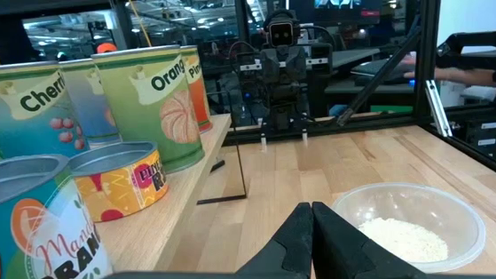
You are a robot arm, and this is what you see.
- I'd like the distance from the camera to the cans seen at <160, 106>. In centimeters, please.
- 22.4 centimeters.
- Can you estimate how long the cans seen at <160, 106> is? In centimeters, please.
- 9.7 centimeters.
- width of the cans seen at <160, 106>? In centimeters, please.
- 6.2 centimeters.
